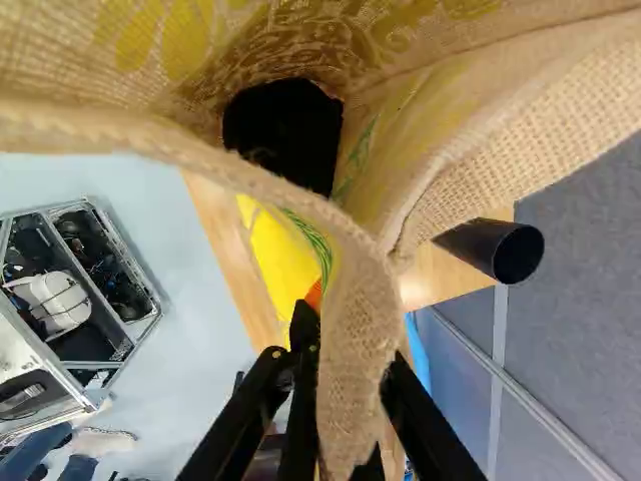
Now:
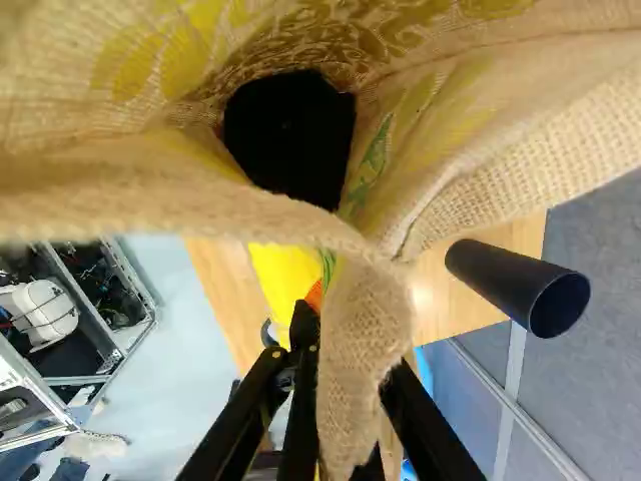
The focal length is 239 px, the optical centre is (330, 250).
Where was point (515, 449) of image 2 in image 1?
[506, 416]
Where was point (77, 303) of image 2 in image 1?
[89, 294]
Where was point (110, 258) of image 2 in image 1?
[117, 253]
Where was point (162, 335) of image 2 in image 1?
[168, 328]
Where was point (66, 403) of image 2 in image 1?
[83, 385]
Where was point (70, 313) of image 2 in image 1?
[84, 302]
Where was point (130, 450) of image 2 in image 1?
[137, 446]
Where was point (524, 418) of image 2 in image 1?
[512, 384]
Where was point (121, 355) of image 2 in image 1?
[131, 344]
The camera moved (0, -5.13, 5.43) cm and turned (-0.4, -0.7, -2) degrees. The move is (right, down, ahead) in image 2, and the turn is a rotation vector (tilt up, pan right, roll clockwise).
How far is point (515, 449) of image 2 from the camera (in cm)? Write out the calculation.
In image 1: (506, 416)
Lens distortion: too large to triangulate
Depth by eye ≈ 70.9 cm
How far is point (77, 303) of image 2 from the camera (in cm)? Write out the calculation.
In image 1: (89, 294)
Lens distortion: small
Without the rotation = (89, 294) rotated by (0.4, 0.7, 2) degrees = (94, 283)
Disparity in y = 283 - 303 = -20 px
Pixels from centre = 283 - 250 = 33 px
Depth = (focal length × move down - pixels from centre × move ahead) / disparity = (239 × (-5.13) - 33 × 5.43) / (-20) = (-1226.07 - 179.19) / (-20) = -1405.26 / (-20) = 70.3 cm
